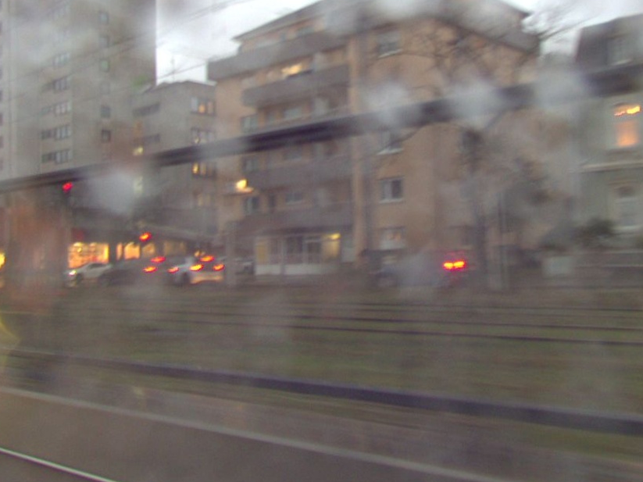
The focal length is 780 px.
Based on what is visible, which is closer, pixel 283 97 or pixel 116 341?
pixel 116 341

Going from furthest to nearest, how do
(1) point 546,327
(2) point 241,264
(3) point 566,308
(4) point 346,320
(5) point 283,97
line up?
1. (2) point 241,264
2. (5) point 283,97
3. (3) point 566,308
4. (4) point 346,320
5. (1) point 546,327

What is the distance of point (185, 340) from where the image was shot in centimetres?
948

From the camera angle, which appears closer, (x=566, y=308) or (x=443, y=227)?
(x=566, y=308)

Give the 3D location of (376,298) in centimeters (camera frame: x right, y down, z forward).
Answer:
(130, 128, 1826)

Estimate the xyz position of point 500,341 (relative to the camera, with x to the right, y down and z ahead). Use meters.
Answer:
(1.87, 1.01, 8.14)

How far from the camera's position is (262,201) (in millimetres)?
53302

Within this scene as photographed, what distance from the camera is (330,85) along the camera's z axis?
47.1 metres

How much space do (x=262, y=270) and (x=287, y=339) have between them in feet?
148

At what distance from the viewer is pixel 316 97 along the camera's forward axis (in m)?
50.0

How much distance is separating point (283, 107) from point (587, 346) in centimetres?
4554

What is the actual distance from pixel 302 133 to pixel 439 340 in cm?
4104

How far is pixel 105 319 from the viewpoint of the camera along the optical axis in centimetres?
1360

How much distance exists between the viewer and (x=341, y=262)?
48587 mm

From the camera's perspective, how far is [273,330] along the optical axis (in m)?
10.3

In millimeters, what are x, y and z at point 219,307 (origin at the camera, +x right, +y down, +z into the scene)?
(-2160, 1355, 16472)

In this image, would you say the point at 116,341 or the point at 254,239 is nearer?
the point at 116,341

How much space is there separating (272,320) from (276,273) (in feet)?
133

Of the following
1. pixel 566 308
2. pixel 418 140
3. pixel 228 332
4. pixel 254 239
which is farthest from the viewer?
pixel 254 239

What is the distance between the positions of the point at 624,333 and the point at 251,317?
6252mm

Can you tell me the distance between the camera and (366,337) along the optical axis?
30.0ft

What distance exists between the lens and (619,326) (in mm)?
9572

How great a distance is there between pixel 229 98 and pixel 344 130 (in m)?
12.5
